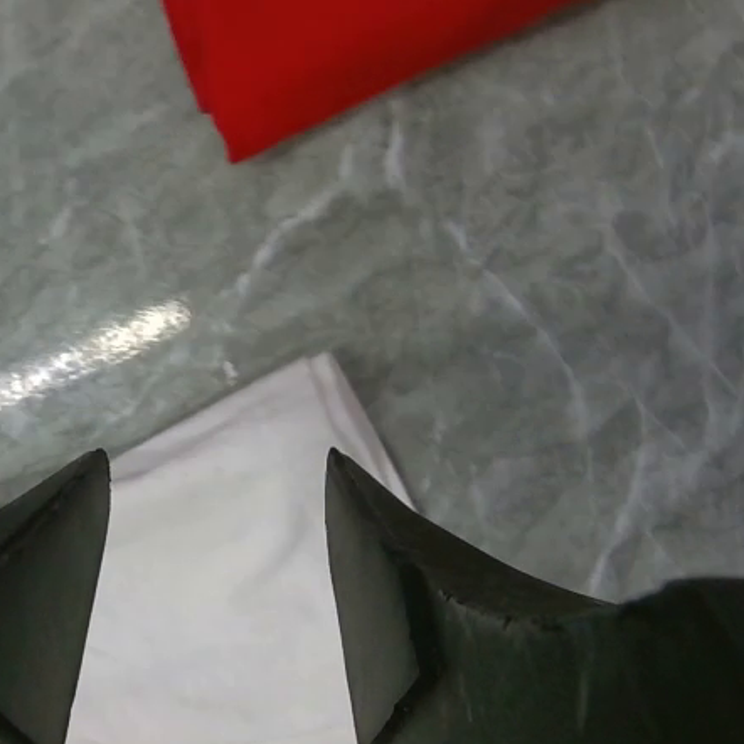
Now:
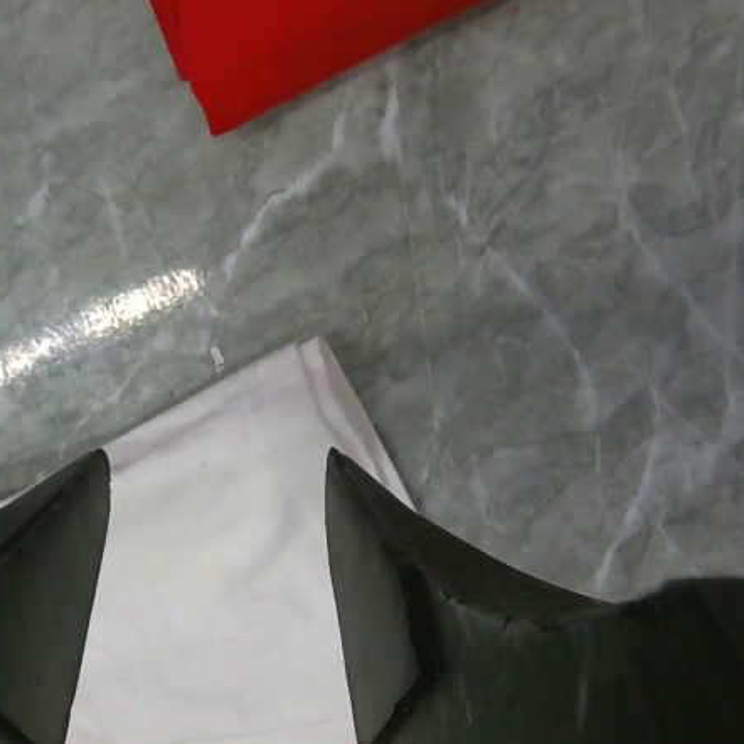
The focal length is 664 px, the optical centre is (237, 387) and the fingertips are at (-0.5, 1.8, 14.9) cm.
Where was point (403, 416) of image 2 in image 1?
[406, 428]
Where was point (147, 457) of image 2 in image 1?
[161, 466]
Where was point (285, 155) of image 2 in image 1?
[296, 183]
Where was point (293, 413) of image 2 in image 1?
[304, 423]
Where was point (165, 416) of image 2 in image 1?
[179, 427]
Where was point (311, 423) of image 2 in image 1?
[320, 432]
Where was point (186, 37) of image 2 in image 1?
[207, 70]
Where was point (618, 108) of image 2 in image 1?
[602, 145]
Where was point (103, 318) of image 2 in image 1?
[120, 334]
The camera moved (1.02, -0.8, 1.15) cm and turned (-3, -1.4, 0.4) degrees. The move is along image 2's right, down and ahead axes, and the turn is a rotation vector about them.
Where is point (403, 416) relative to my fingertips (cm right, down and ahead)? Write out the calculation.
In image 1: (406, 428)
Lens distortion: small
With the camera's turn undone = (406, 428) rotated by (3, 1.4, -0.4) degrees = (423, 392)
Shift in y = 392 - 416 = -24 px
Pixels from centre = 392 - 387 = 5 px
Depth = (focal length * move down - pixels from centre * move ahead) / shift = (664 * (-0.8) - 5 * 1.15) / (-24) = (-531.2 - 5.75) / (-24) = -536.95 / (-24) = 22.4 cm
Right of the camera = (x - centre x) * depth / focal length = (403 - 237) * 22.4 / 664 = 5.6 cm
Down from the camera = (y - centre y) * depth / focal length = (416 - 387) * 22.4 / 664 = 1.0 cm
From the fingertips = (right, down, depth) - fingertips = (5.6, 1.0, 22.4) - (-0.5, 1.8, 14.9) = (6.1, -0.8, 7.5) cm
Between the fingers? no
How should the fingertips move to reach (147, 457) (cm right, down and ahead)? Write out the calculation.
In image 1: (161, 466)
Lens distortion: small
With the camera's turn undone = (161, 466) rotated by (3, 1.4, -0.4) degrees = (178, 431)
Shift in x = 178 - 147 = 31 px
Pixels from centre = 178 - 237 = -59 px
Depth = (focal length * move right - pixels from centre * move ahead) / shift = (664 * 1.02 - (-59) * 1.15) / 31 = (677.28 - (-67.85)) / 31 = 745.13 / 31 = 24.0 cm
Right of the camera = (x - centre x) * depth / focal length = (147 - 237) * 24.0 / 664 = -3.3 cm
Down from the camera = (y - centre y) * depth / focal length = (457 - 387) * 24.0 / 664 = 2.5 cm
From the fingertips = (right, down, depth) - fingertips = (-3.3, 2.5, 24.0) - (-0.5, 1.8, 14.9) = (-2.8, 0.7, 9.1) cm
Between the fingers? no
